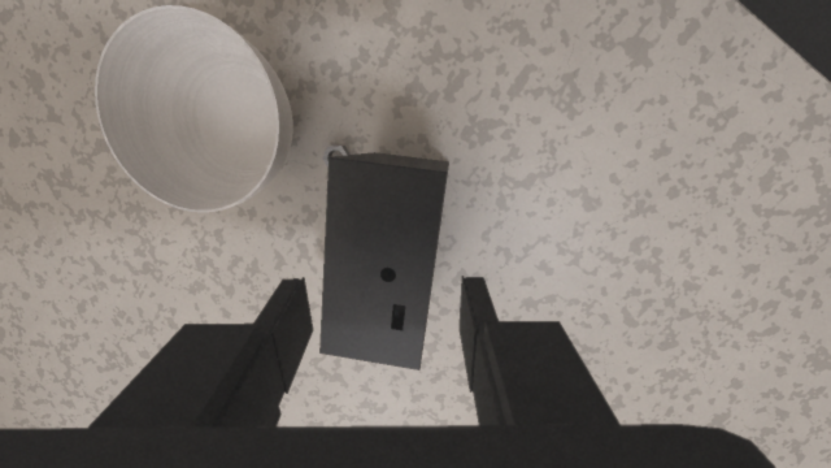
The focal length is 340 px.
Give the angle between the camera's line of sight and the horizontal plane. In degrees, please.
74°.
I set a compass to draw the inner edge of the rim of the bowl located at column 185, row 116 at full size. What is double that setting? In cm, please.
8.2 centimetres.
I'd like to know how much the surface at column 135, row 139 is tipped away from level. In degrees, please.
77°.
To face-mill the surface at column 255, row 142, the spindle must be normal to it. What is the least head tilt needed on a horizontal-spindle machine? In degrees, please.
90°.
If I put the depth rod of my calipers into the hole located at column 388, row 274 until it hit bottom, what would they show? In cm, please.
0.8 centimetres.
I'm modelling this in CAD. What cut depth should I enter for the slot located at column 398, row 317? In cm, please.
0.8 centimetres.
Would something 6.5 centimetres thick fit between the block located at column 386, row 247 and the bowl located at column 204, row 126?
Nope.
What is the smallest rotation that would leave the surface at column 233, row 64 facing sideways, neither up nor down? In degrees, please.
34°.
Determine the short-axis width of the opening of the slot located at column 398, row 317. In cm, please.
0.5 centimetres.
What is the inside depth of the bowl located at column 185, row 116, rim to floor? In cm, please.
4.1 centimetres.
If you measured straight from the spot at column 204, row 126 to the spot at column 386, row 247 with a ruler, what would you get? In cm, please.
14.1 centimetres.
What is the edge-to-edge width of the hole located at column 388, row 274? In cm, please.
0.6 centimetres.
